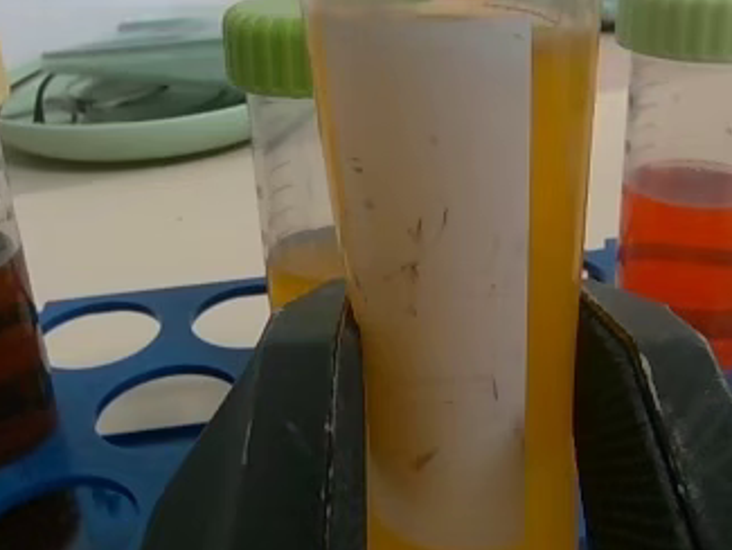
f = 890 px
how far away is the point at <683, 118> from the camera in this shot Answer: 15.2 cm.
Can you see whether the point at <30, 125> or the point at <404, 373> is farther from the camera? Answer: The point at <30, 125>.
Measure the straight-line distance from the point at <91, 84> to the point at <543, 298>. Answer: 41.8 cm.
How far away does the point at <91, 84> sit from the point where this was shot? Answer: 45.7 cm.
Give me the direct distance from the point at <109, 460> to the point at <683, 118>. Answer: 11.8 cm.
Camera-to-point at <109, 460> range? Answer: 16.2 cm.
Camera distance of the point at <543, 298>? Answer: 8.3 cm.
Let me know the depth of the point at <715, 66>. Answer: 14.4 cm.
